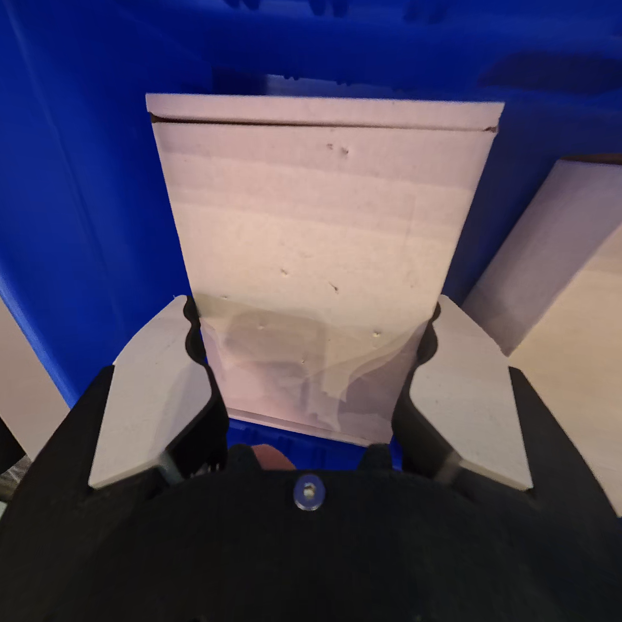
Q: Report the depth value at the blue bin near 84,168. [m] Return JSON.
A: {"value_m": 0.082}
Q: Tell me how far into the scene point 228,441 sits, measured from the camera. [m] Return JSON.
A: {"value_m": 0.168}
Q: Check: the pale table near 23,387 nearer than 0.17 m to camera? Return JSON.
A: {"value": false}
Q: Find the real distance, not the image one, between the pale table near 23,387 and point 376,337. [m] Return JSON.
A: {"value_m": 0.463}
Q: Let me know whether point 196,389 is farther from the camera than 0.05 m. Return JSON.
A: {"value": true}
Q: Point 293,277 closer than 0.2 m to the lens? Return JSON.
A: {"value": true}
